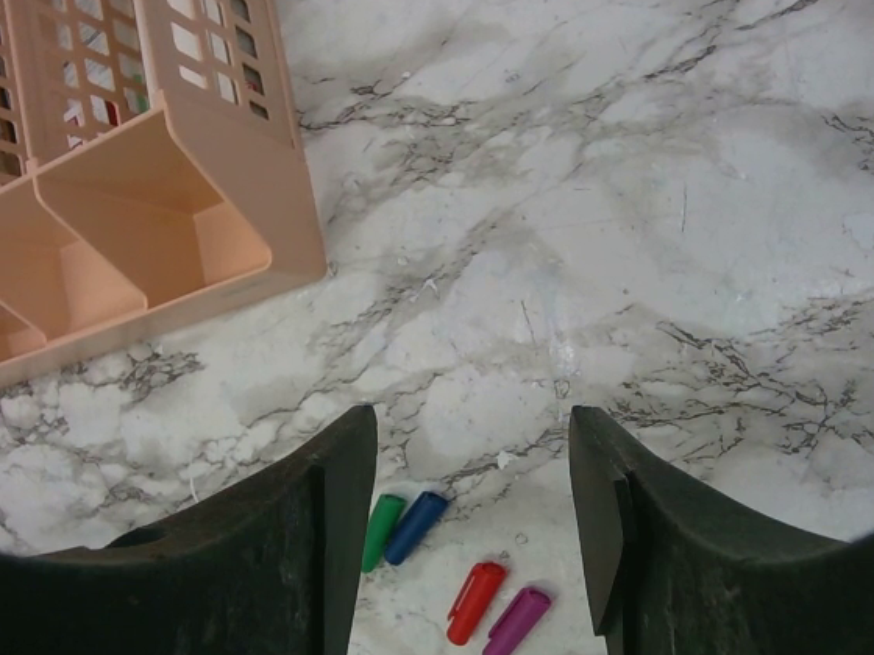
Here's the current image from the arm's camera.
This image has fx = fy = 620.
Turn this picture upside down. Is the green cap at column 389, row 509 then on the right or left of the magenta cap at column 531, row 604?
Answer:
Right.
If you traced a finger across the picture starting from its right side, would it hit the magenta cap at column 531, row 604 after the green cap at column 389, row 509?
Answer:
No.
